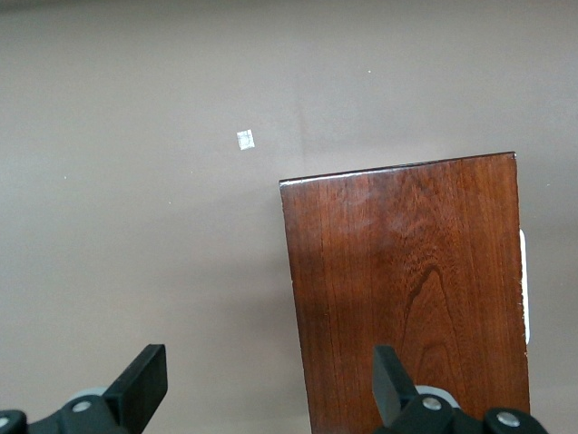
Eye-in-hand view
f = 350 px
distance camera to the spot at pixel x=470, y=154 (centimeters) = 57.9
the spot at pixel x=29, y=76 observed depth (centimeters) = 58.5
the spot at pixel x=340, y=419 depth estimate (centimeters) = 40.5
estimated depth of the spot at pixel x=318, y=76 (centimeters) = 57.4
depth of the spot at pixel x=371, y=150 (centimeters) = 58.2
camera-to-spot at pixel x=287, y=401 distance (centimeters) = 62.6
